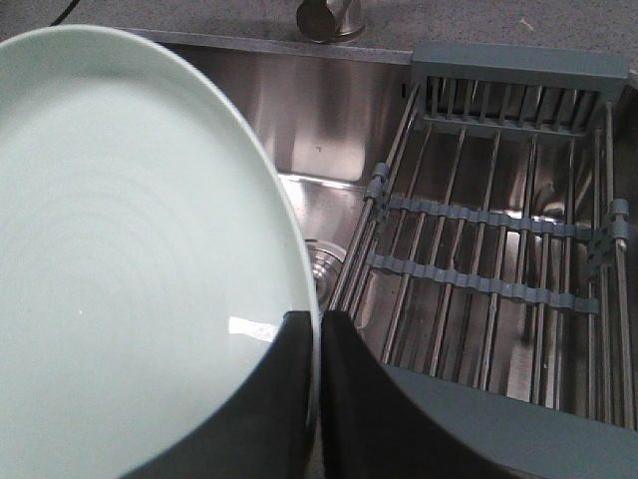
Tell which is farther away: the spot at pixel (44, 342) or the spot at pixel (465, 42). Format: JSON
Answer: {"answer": "spot at pixel (465, 42)"}
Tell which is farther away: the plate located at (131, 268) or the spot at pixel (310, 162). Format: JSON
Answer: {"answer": "spot at pixel (310, 162)"}
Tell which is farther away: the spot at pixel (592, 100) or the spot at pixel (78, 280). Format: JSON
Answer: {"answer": "spot at pixel (592, 100)"}
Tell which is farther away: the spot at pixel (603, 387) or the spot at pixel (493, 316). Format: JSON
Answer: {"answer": "spot at pixel (493, 316)"}
